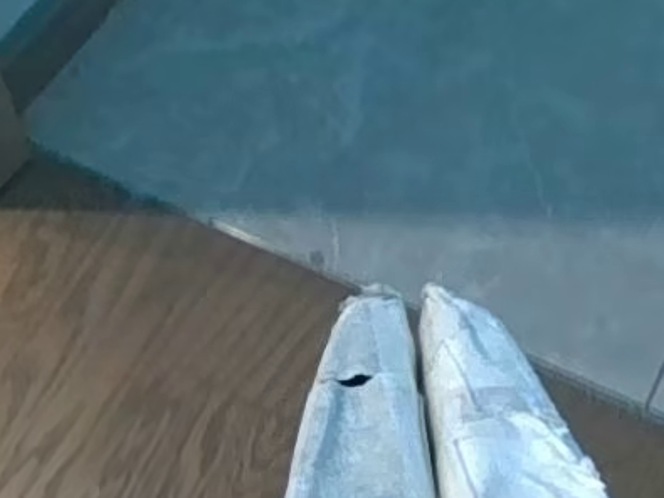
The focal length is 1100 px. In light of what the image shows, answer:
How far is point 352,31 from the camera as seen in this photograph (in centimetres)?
106.0

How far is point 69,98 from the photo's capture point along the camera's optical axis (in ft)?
3.335

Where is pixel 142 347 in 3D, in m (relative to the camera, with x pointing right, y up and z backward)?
(-0.147, -0.077, -0.842)

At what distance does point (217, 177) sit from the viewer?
3.141 ft

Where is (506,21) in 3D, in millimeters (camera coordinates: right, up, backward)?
(163, 210, -1063)

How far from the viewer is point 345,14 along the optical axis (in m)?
1.076

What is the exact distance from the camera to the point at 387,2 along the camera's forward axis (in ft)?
3.555

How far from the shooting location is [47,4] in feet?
3.264

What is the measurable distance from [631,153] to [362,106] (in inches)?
9.36

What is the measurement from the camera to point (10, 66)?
96.8cm

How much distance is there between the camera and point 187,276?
0.881 m

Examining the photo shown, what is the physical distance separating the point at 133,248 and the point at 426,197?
0.247 meters

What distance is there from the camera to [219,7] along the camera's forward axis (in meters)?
1.087

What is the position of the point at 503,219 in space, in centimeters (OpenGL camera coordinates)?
(14.1, 2.2, -92.1)

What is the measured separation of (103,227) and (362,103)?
260 millimetres
